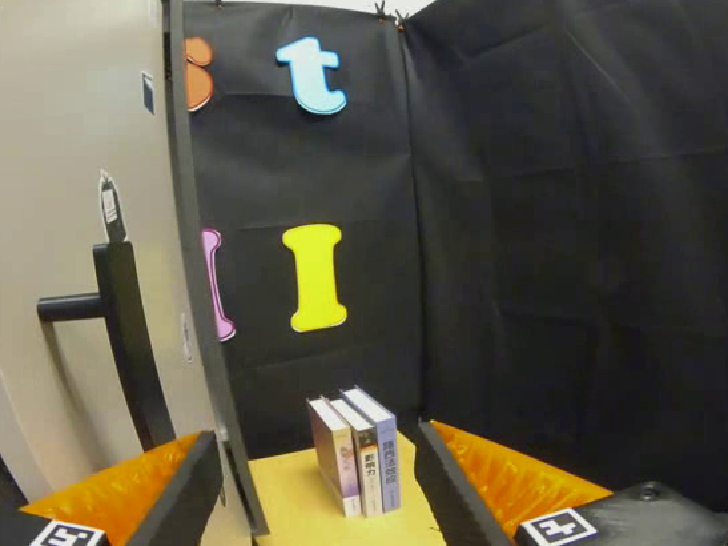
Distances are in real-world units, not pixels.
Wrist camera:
the point at (590, 107) distance from the point at (401, 384)	94.1 centimeters
distance camera to the point at (352, 381)	113.5 centimeters
which nearer the point at (386, 0) or the point at (542, 306)	the point at (542, 306)
the point at (336, 289) camera range	108.8 centimeters
Euclidean distance the point at (336, 289) to the point at (208, 148)	50.6 centimeters
estimated depth of the point at (590, 107)	69.0 centimeters
the point at (401, 384) camera distance	120.5 centimeters
distance camera to the point at (208, 148)	89.7 centimeters
